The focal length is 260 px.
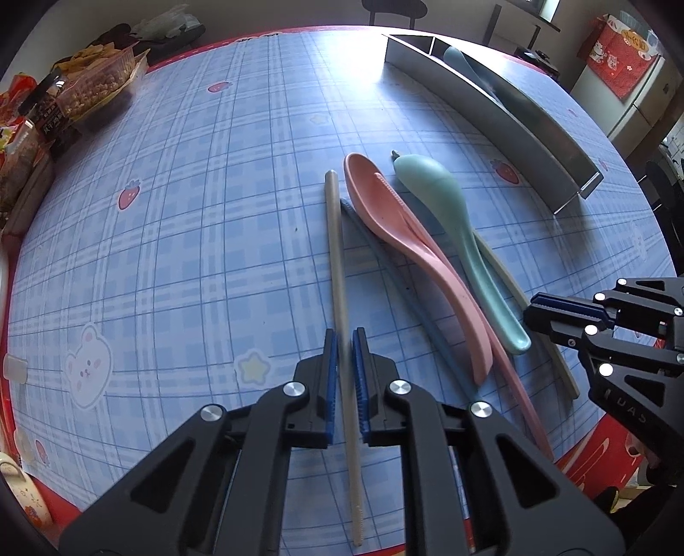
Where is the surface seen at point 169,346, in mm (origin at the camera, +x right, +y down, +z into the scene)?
(-99, 41, 124)

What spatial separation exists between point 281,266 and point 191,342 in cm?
6.8

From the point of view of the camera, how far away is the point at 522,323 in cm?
13.8

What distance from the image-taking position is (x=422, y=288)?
0.474ft

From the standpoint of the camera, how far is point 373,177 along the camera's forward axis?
0.503ft

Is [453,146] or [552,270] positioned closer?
[552,270]

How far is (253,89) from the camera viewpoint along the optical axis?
0.215 meters

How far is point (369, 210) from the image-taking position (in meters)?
0.138

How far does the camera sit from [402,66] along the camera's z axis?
0.239 metres

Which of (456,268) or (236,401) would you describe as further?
(456,268)

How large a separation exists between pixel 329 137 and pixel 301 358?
6.31 inches

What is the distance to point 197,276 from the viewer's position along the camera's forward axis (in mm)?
140

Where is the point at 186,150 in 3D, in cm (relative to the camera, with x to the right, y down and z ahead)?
(-13.3, -10.6, 17.9)

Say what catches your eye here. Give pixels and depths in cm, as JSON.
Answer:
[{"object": "blue chopstick", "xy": [408, 294], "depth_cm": 14.3}, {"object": "mint spoon", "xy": [445, 193], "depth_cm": 14.4}, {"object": "pink spoon", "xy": [385, 214], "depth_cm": 14.6}, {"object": "beige chopstick", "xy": [336, 257], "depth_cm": 14.7}, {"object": "pink chopstick", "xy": [513, 377], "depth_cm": 11.9}]

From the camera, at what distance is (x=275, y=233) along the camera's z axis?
0.500 feet

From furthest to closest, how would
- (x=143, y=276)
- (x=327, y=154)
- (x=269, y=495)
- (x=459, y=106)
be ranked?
(x=459, y=106)
(x=327, y=154)
(x=143, y=276)
(x=269, y=495)

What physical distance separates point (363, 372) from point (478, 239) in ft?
0.389
